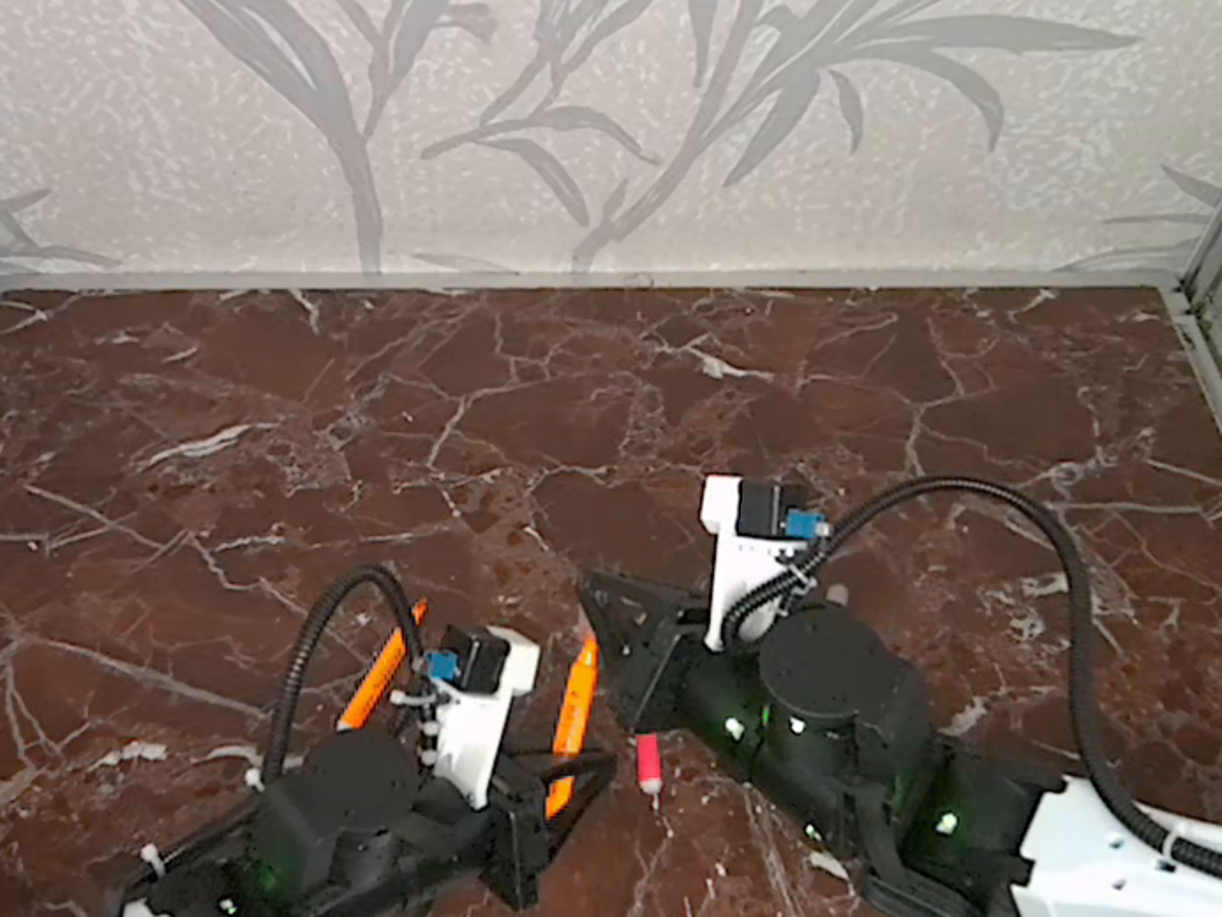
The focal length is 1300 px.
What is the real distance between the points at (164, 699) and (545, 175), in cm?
56.2
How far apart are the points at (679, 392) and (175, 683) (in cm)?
49.6
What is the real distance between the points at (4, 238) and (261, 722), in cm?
56.9
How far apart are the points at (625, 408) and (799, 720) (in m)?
0.593
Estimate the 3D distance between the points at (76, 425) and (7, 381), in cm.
8.8
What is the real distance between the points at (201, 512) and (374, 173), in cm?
34.6
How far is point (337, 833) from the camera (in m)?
0.608
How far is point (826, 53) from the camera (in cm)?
109.5
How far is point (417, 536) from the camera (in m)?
1.061
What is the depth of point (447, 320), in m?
1.220
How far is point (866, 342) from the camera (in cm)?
120.3
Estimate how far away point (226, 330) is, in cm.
121.5
